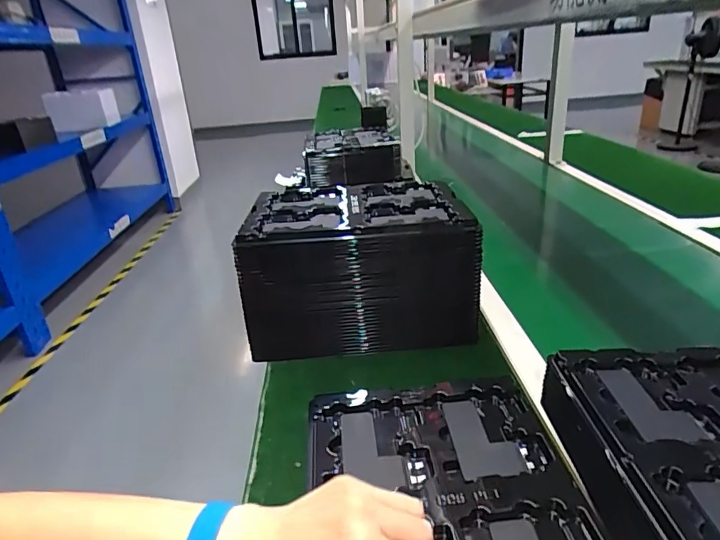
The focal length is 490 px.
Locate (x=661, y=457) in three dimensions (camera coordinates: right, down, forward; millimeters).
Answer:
(227, 141, 371)

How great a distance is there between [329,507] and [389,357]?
314 millimetres

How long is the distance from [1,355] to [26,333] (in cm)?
13.7

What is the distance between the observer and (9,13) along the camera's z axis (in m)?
2.114

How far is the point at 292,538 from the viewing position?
1.025 feet

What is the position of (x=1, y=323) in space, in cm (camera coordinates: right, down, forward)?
(-159.5, 23.9, 218.7)

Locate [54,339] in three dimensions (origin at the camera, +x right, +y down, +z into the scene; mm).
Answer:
(-1385, 314, 2226)

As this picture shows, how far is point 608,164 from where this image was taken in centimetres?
144.4

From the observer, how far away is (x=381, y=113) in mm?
1450

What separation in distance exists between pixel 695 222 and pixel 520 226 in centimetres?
53.4

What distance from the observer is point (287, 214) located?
2.161ft

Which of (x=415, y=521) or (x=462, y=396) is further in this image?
(x=462, y=396)

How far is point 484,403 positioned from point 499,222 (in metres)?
0.643

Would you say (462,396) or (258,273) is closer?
(462,396)

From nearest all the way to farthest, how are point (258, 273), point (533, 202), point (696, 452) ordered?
point (696, 452)
point (258, 273)
point (533, 202)

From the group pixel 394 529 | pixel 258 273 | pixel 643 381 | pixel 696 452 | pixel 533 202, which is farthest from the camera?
pixel 533 202

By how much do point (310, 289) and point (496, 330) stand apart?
9.88 inches

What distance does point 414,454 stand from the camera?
43.4cm

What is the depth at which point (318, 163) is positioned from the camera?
1.065 metres

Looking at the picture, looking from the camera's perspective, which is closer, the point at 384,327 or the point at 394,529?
the point at 394,529

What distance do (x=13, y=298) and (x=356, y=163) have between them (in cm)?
190.4

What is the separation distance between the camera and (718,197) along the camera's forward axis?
1.228 meters

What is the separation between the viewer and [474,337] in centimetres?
63.9
